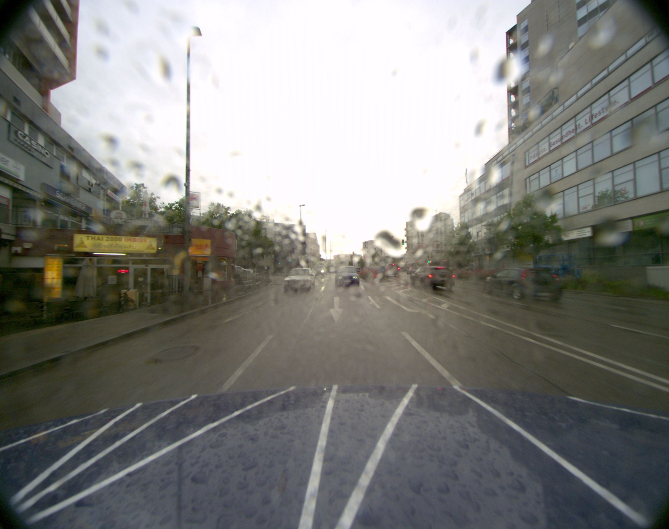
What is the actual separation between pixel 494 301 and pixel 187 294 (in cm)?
1378

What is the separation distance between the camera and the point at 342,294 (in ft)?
41.9

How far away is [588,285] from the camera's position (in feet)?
44.0

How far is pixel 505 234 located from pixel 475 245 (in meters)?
16.2

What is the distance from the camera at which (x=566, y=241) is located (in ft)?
76.5

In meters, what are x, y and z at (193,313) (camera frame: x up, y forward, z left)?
(-1.60, 8.02, 4.84)

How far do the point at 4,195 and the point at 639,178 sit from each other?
135ft

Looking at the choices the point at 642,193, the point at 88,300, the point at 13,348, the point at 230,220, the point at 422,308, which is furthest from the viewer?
the point at 230,220

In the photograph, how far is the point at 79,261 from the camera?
1175 cm

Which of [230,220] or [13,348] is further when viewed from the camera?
[230,220]

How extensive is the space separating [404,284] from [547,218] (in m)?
17.2

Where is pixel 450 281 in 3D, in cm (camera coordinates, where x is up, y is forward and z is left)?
(-81, 1297, -633)

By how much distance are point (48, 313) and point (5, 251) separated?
3.75m

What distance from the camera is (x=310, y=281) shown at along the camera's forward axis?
1441cm

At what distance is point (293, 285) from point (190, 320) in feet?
22.8

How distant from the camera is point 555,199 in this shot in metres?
26.6

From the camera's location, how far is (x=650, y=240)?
21518 millimetres

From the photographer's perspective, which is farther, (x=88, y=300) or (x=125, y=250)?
(x=125, y=250)

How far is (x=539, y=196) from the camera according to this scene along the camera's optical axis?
28.4 meters

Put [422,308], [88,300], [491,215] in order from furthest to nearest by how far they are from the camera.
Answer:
1. [491,215]
2. [88,300]
3. [422,308]

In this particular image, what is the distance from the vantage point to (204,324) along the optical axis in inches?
273

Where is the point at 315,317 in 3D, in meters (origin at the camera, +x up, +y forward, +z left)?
(-1.61, 7.58, 0.67)

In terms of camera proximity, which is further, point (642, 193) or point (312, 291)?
point (642, 193)
